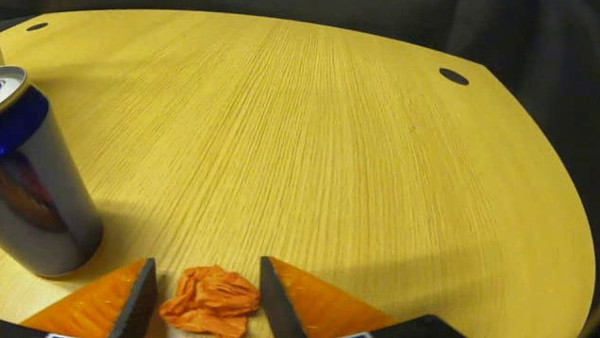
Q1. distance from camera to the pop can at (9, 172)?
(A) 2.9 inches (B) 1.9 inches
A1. A

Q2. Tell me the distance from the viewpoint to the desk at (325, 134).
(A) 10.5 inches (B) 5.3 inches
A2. A

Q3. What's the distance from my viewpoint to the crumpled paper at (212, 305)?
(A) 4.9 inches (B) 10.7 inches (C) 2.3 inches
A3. A

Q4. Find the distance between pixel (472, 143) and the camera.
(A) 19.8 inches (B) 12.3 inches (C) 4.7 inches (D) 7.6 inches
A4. B

